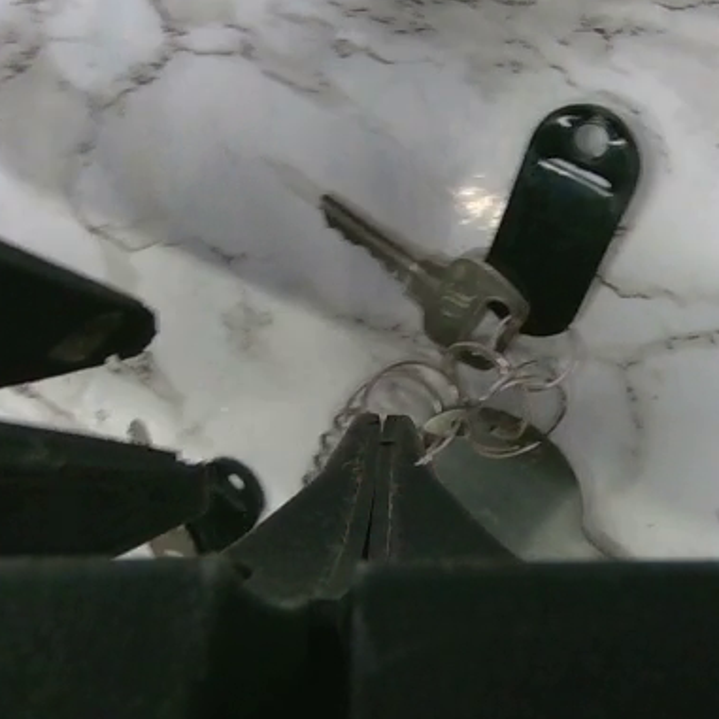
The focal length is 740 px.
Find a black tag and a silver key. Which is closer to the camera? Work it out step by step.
Black tag: pixel (580, 170), depth ≈ 13.8 cm
Silver key: pixel (457, 293), depth ≈ 15.9 cm
Depths: 13.8 < 15.9
Answer: black tag
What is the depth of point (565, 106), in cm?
13.8
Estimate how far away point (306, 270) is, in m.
0.175
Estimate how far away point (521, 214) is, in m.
0.146
